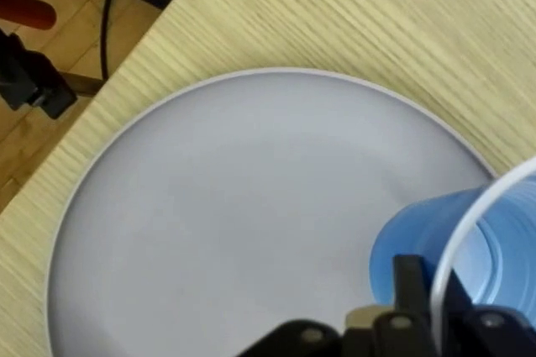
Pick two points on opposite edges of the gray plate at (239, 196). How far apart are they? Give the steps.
True span ≈ 24.1 cm
Edge pixels: (47, 319), (436, 118)
Span in the image = sqrt((436 - 47)^2 + (319 - 118)^2) = 438 px
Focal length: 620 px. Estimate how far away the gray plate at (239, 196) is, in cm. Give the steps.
Depth = focal length * true span / span in the image = 620 * 24.1 / 438 = 34.1 cm
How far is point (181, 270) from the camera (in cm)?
34.1
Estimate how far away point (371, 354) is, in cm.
12.6
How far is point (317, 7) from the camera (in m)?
0.313
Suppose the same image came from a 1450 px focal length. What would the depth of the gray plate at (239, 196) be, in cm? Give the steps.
Depth = focal length * true span / span in the image = 1450 * 24.1 / 438 = 79.8 cm
